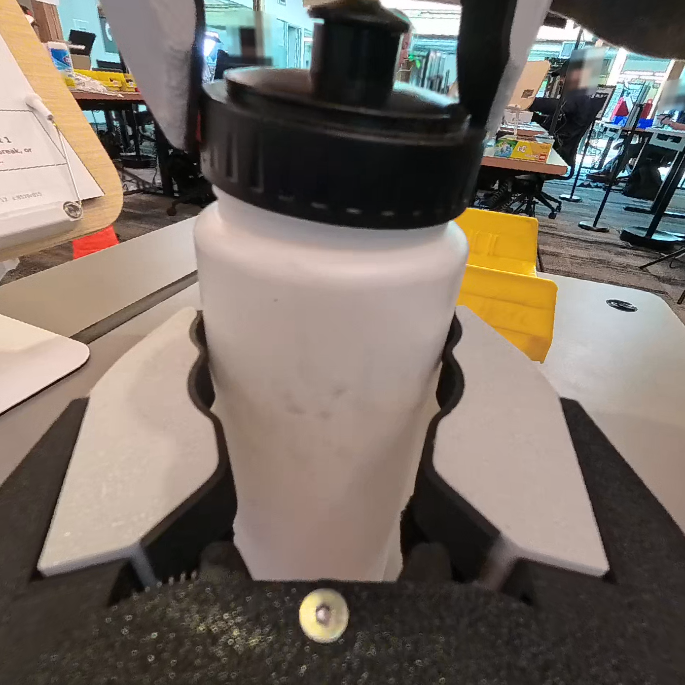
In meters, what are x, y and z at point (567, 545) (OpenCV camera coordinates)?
(0.034, 0.031, 0.062)

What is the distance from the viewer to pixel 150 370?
3.71 inches

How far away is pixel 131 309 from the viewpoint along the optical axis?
420 mm

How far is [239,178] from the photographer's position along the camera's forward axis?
0.076 metres

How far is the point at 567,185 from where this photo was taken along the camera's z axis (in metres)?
4.999

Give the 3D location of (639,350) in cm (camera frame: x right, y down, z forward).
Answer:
(31.7, 0.9, 43.5)

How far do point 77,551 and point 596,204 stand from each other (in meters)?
5.512

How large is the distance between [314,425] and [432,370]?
0.036 meters

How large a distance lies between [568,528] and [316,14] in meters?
0.102

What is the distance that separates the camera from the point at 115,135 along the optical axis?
4456 mm

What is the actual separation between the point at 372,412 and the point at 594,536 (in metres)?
0.050

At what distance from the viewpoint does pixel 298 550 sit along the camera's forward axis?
12.8 centimetres

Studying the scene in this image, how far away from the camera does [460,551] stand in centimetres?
7.0

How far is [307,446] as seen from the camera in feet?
0.338

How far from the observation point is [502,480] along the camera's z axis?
7.1 centimetres

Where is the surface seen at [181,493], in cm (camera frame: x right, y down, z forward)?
(-2.7, 2.6, 6.7)

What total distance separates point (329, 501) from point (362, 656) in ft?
0.230
